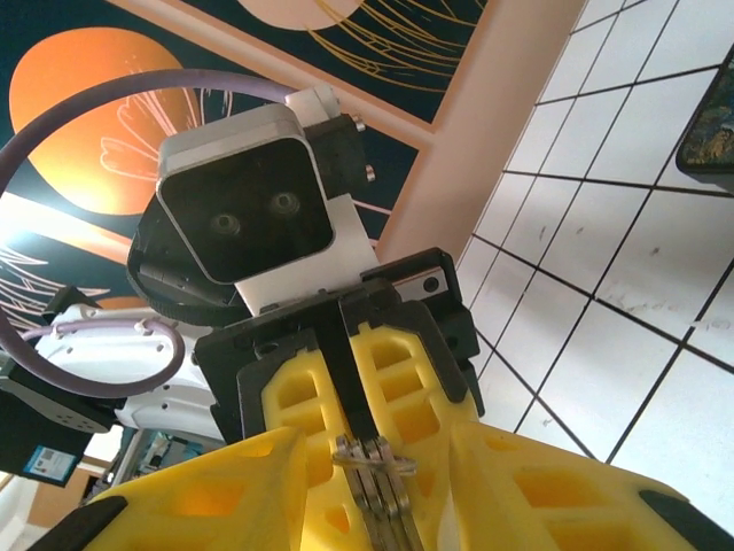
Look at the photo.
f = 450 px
Operator: in gripper frame, up/down to the keys near column 376, row 491 in mm? Use a full sentence.
Robot: To line the gripper up with the keys near column 376, row 491 in its own frame, it must move 11 mm down.
Operator: I'd like the distance from the camera to the keys near column 376, row 491. Use mm. Use a full sentence.
Robot: From the viewpoint of this photo, the keys near column 376, row 491 is 96 mm away.
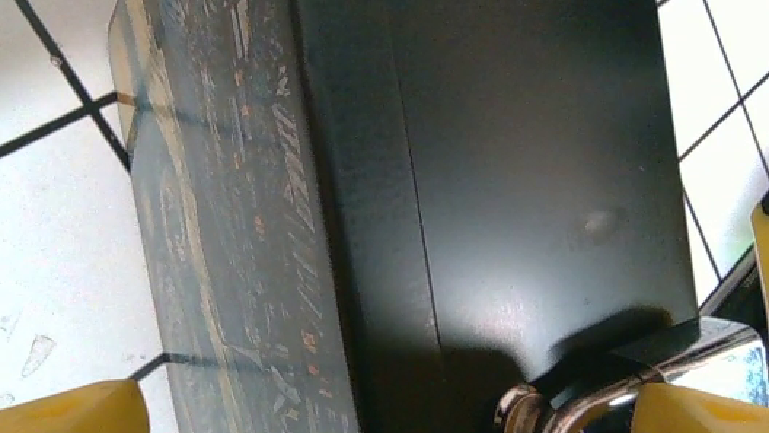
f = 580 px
Operator: in gripper frame, up/down to the box near column 501, row 111 in mm? Use a full sentence.
Robot: To line the gripper up with the box near column 501, row 111 in its own frame, it must move 44 mm up.
Operator: I'd like the distance from the camera to the box near column 501, row 111. Use mm. Use a full sentence.
Robot: From the viewpoint of this photo, the box near column 501, row 111 is 94 mm away.
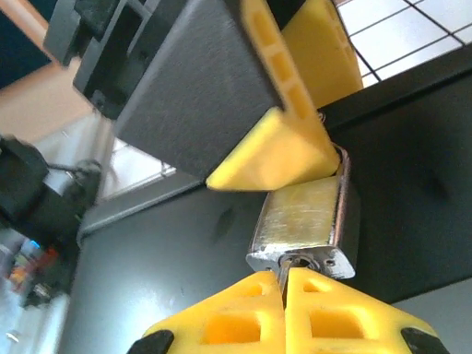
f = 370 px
Operator: in gripper frame, up/down to the small silver-grey squarish metal padlock in mm? Use a full sentence.
Robot: To line the gripper up with the small silver-grey squarish metal padlock in its own frame, it must move 11 mm up.
Operator: I'd like the distance from the camera to the small silver-grey squarish metal padlock. Use mm. Use a full sentence.
Robot: From the viewpoint of this photo, the small silver-grey squarish metal padlock is 105 mm away.
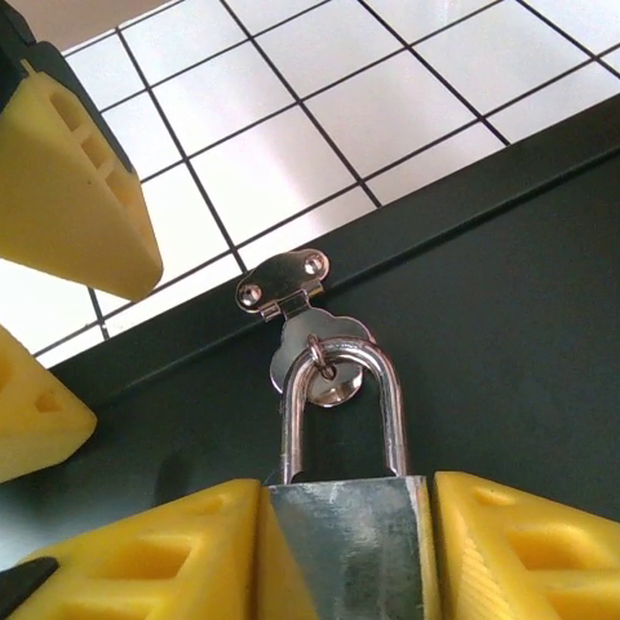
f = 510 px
Operator: I'd like the distance from the camera to the small silver padlock near column 345, row 543. Use mm. Use a full sentence.
Robot: From the viewpoint of this photo, the small silver padlock near column 345, row 543 is 78 mm away.
